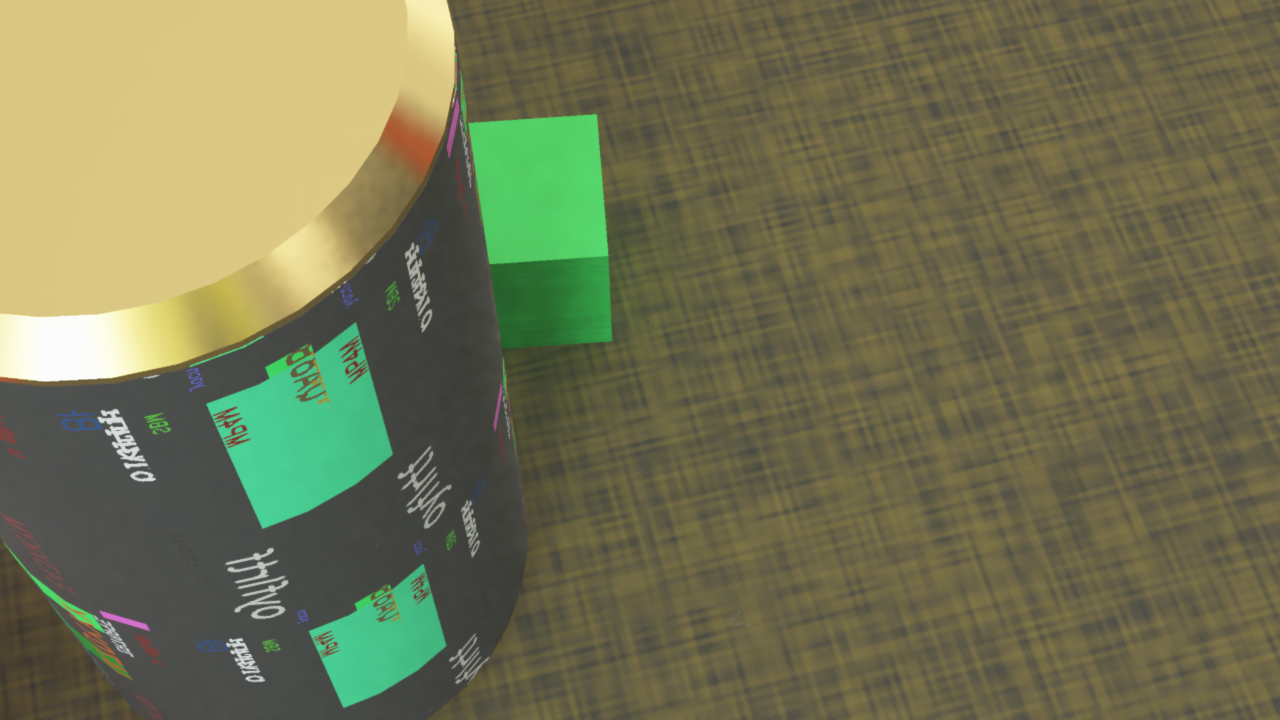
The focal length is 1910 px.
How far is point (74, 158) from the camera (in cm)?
17.2
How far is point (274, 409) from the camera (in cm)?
17.9
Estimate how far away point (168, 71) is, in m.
0.176
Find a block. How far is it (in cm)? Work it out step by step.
Position in the image: (545, 229)
Opposite edges: (532, 119), (551, 344)
Size in the image = √((551 − 532)² + (344 − 119)²) = 226 px
Actual size ≈ 3.5 cm
Distance from the camera = focal length × actual size ÷ size in the image = 1910 × 3.5 ÷ 226 = 29.6 cm
